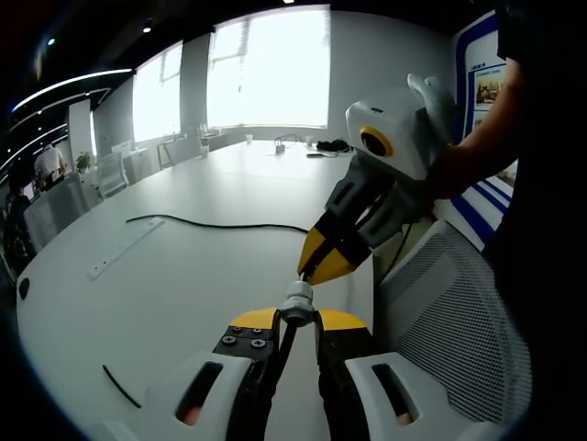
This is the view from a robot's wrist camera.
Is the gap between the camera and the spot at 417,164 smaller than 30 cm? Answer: yes
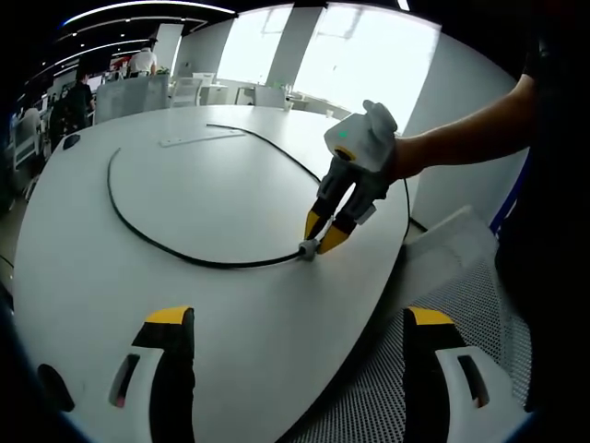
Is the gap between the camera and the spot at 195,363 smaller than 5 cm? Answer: no
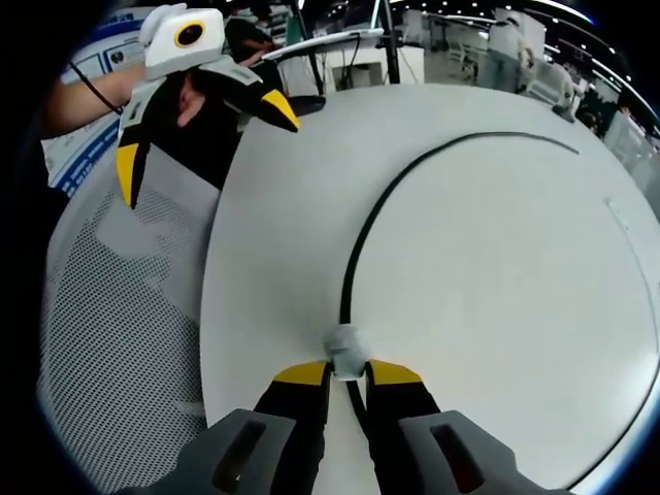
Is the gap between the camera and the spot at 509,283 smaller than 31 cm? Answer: yes
